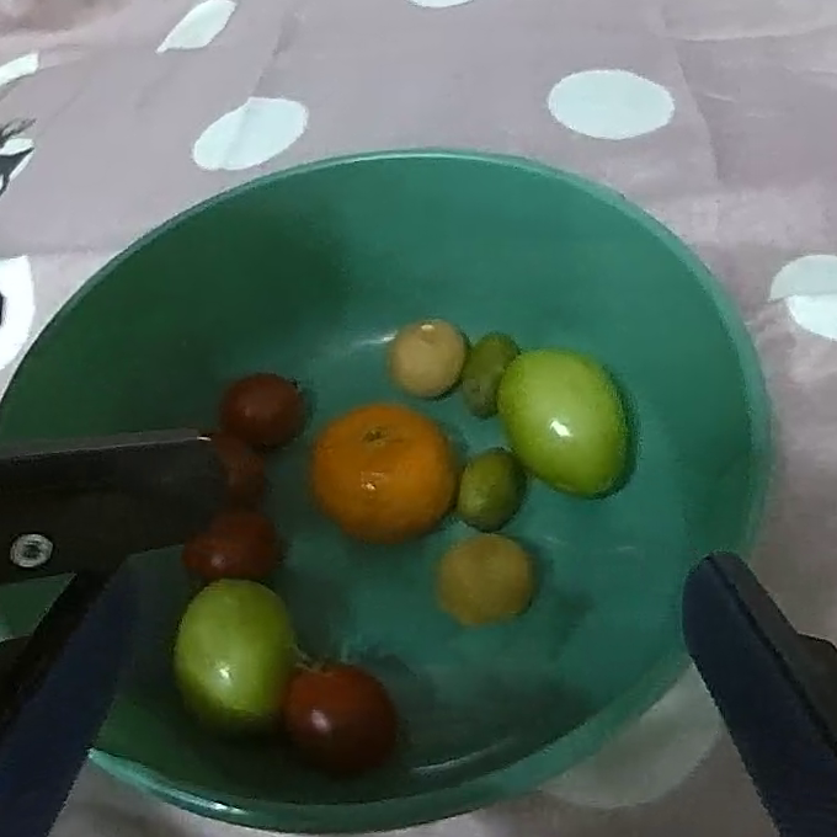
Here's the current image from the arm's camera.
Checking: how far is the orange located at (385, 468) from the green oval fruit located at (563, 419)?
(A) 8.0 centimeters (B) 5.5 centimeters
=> (B) 5.5 centimeters
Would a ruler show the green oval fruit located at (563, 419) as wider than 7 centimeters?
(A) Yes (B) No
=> (B) No
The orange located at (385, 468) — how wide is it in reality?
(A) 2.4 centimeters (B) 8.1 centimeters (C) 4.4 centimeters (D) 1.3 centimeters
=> (C) 4.4 centimeters
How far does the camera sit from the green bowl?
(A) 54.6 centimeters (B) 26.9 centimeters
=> (B) 26.9 centimeters
